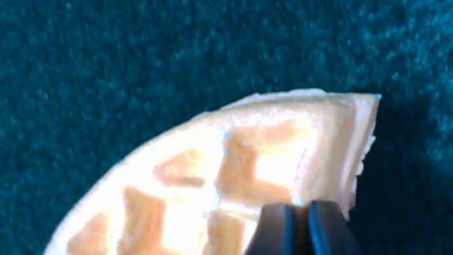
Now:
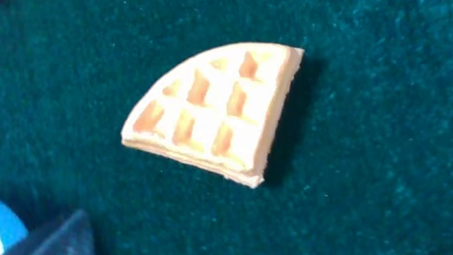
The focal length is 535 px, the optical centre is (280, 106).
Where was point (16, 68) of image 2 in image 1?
out of view
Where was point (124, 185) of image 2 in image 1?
out of view
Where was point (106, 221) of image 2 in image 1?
out of view
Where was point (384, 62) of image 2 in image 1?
out of view
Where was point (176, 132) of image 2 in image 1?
out of view
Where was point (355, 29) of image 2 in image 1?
out of view
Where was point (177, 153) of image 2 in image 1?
out of view
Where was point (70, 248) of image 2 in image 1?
on the gripper
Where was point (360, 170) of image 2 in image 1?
out of view
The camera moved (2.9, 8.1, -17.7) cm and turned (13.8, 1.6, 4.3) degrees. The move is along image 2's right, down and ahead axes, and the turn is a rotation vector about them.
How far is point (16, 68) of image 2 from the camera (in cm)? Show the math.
In image 1: out of view, so can't triangulate
Depth ≈ 33.4 cm
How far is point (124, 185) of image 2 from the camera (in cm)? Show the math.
In image 1: out of view, so can't triangulate
Depth ≈ 32.3 cm
